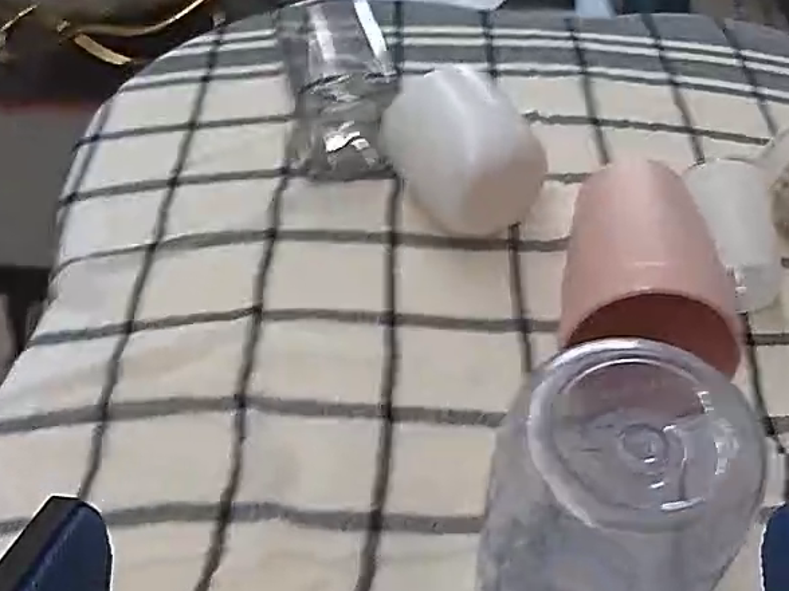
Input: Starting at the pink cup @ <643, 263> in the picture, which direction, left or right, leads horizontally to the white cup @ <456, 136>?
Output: Left.
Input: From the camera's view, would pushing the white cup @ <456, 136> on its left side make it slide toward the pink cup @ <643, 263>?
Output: Yes.
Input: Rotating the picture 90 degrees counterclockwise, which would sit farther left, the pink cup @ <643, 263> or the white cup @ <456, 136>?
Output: The white cup.
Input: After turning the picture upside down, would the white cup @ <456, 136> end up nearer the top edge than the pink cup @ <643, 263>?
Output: No.
